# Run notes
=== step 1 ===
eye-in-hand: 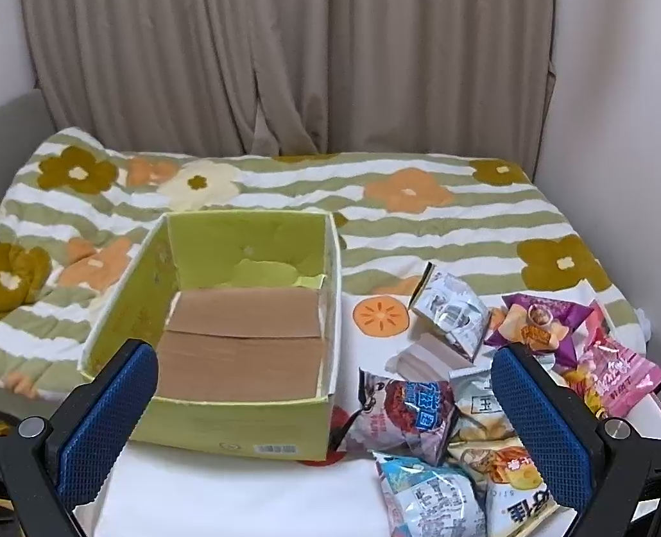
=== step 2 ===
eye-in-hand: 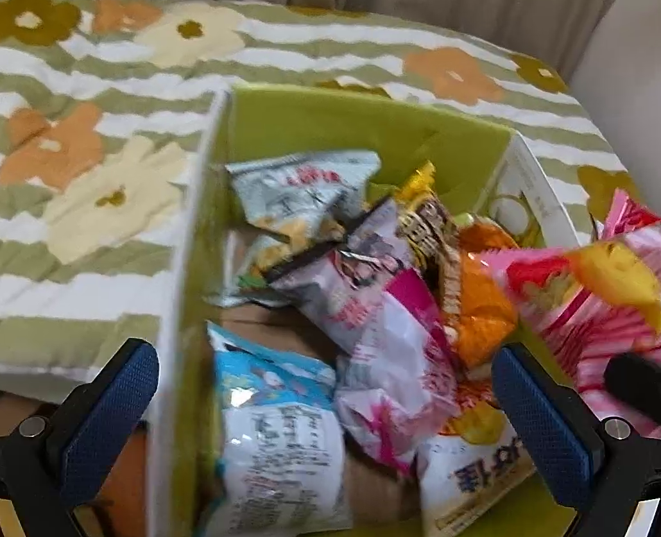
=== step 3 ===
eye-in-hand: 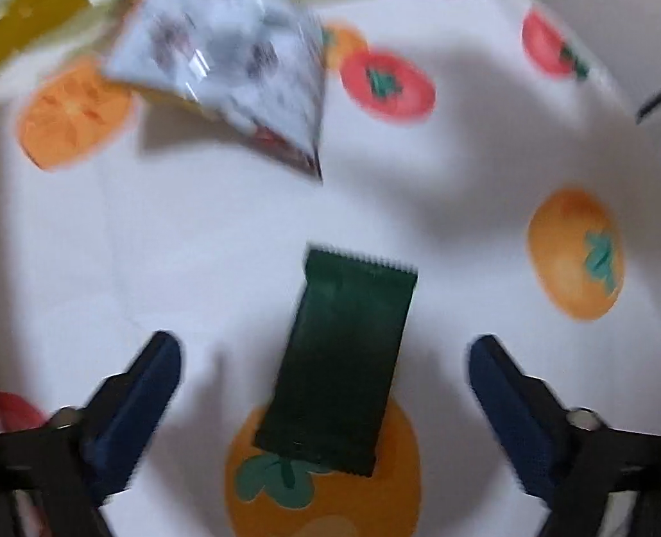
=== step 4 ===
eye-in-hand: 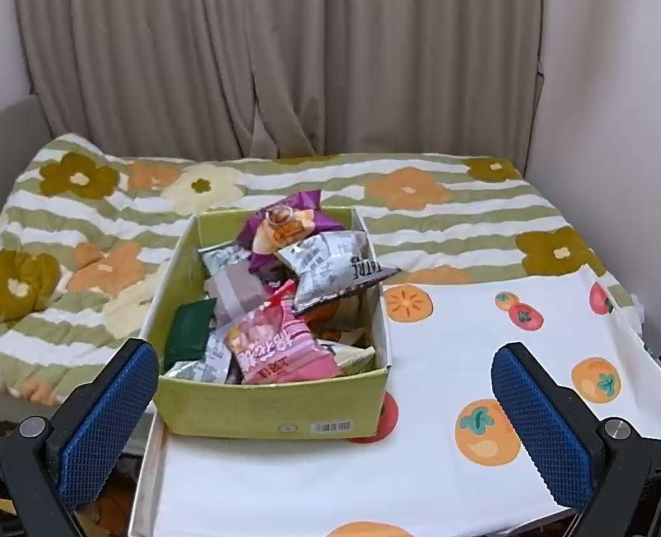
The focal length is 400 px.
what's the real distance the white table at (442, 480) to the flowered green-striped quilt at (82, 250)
About 0.994 m
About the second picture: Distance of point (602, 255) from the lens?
About 0.116 m
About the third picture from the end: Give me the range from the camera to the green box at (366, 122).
About 0.284 m
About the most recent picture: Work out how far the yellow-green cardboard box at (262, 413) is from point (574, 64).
About 1.426 m
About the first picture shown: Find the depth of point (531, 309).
About 0.450 m
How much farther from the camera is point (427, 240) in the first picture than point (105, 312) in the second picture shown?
0.579 m
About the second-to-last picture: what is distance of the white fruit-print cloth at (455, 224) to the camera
About 0.192 m
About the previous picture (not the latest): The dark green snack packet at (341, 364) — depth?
About 0.161 m
